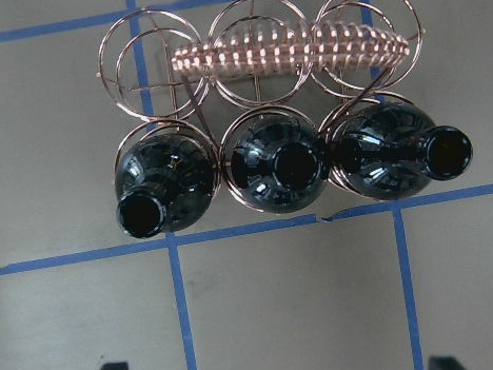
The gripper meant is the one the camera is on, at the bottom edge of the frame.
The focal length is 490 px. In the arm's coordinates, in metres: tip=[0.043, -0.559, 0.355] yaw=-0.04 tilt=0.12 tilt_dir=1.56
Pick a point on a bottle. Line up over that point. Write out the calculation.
Bottle: at (390, 150)
Going straight down, the gripper lands at: (254, 247)
Error right in the image ≈ 0.087 m
Error up in the image ≈ 0.083 m
Image right, in the arm's axes = (cos(yaw), sin(yaw)) = (cos(-0.04), sin(-0.04)) = (0.999, -0.040)
Image up, in the arm's axes = (-sin(yaw), cos(yaw)) = (0.040, 0.999)
Move = error right * image right + error up * image up = 0.087 * (0.999, -0.040) + 0.083 * (0.040, 0.999) = (0.090, 0.079) m
Goal = tip + move = (0.043, -0.559) + (0.090, 0.079) = (0.133, -0.480) m
Length of the move = sqrt(0.090^2 + 0.079^2) = 0.120 m
Lined up before the move (within 0.02 m)? 0.120 >= 0.02, so no
